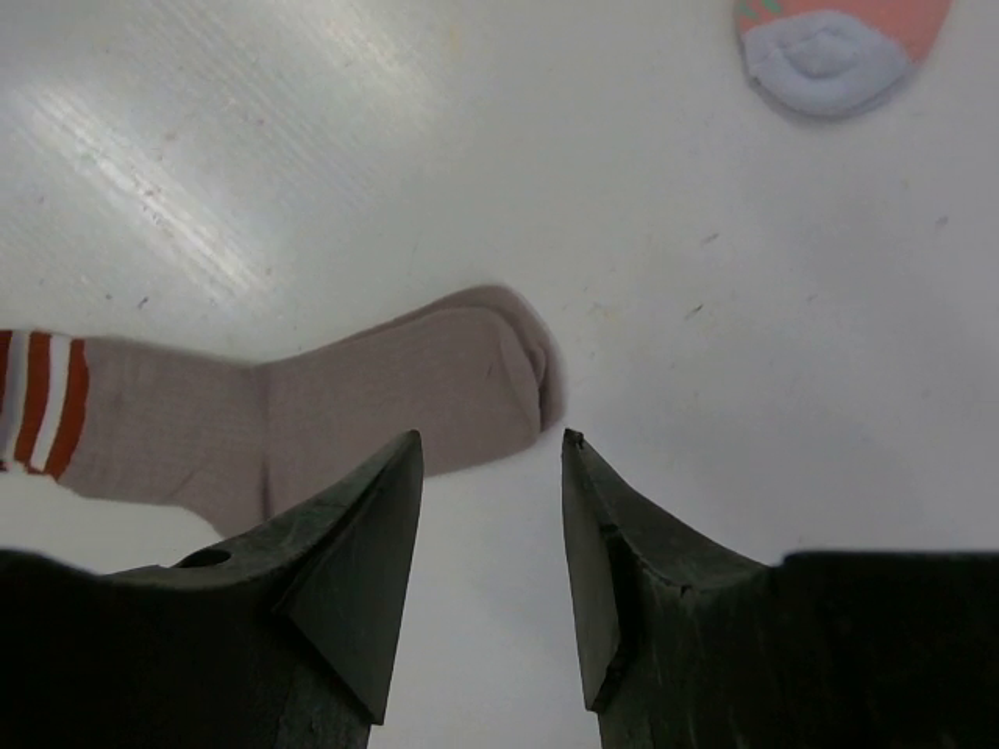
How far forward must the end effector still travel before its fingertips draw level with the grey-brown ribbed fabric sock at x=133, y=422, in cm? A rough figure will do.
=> 9 centimeters
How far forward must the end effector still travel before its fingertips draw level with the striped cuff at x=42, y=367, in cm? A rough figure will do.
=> 10 centimeters
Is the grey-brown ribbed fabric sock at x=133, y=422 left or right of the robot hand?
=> left
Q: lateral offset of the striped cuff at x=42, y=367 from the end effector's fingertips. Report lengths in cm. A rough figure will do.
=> left: 22 centimeters
